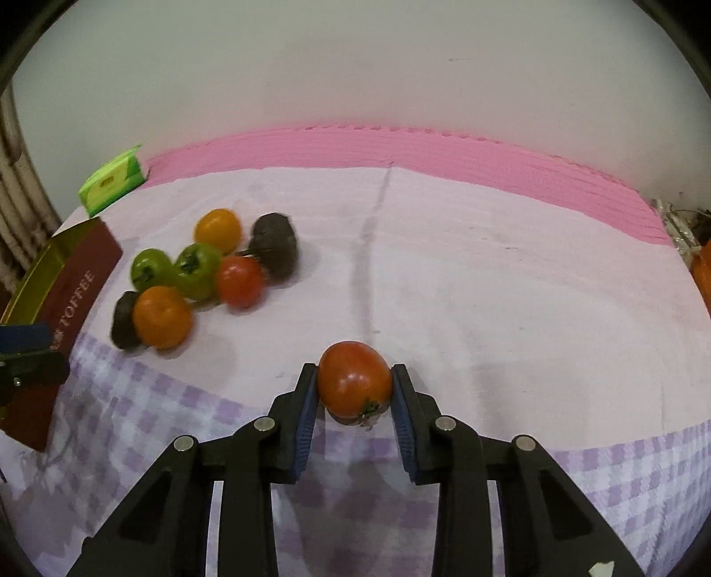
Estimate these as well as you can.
What's the distance from my viewpoint to the point at (427,293), in inches? Roughly is fine.
Answer:
6 in
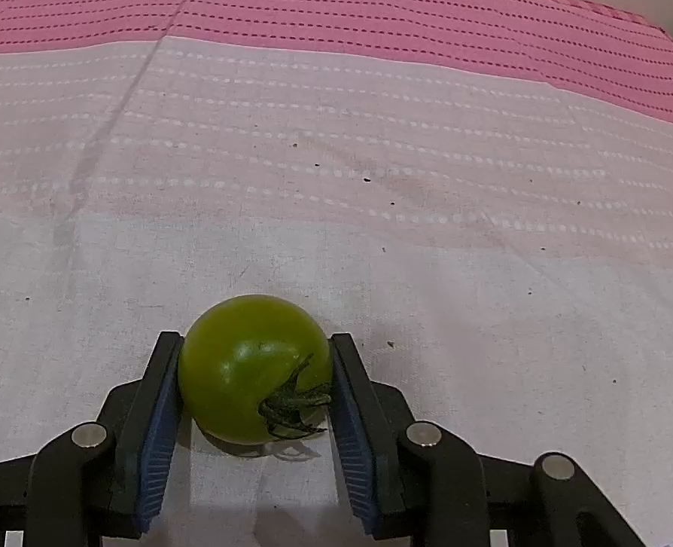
What's the distance from my viewpoint to the point at (383,534), in inches? Roughly is fine.
Answer:
3 in
